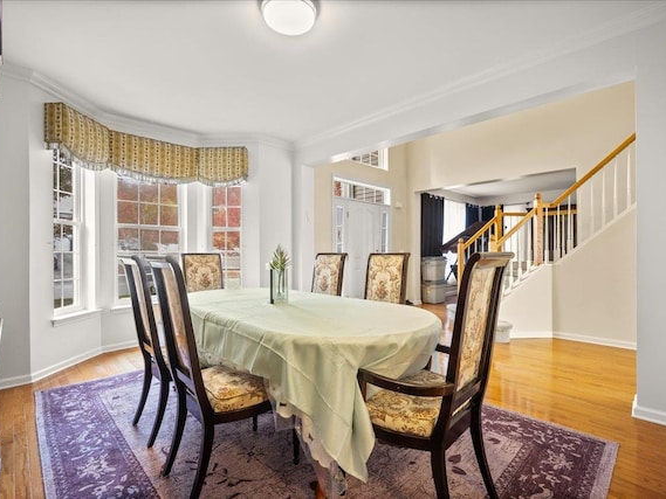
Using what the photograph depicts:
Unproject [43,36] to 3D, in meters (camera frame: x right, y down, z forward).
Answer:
(-1.95, -1.44, 2.45)

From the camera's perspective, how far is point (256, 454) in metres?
1.90

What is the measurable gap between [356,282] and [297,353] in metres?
4.99

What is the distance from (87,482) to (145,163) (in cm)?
328

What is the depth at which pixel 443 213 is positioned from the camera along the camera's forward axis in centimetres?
810

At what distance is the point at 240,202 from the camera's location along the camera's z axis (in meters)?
4.68

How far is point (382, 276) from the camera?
2853mm

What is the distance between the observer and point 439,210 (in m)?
7.95

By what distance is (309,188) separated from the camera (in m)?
4.97

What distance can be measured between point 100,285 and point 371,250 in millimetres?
4315

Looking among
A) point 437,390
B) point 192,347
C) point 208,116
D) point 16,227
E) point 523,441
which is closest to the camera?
point 437,390

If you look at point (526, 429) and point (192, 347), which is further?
point (526, 429)

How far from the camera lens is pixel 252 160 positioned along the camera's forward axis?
15.1 feet

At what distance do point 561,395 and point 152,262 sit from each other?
289cm

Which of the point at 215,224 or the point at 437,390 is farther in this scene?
the point at 215,224

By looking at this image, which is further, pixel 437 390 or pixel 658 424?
pixel 658 424

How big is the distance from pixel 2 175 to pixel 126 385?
1.92m

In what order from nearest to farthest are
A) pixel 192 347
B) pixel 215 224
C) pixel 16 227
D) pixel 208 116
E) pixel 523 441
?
pixel 192 347 < pixel 523 441 < pixel 16 227 < pixel 208 116 < pixel 215 224

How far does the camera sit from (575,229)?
5.27m

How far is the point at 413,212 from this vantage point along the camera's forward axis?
727cm

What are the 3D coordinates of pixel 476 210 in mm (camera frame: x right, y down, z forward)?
(3862, -1035, 9431)

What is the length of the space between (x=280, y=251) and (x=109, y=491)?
1.48 metres

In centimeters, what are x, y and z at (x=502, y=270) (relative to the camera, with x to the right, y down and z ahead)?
(71, 9, 148)
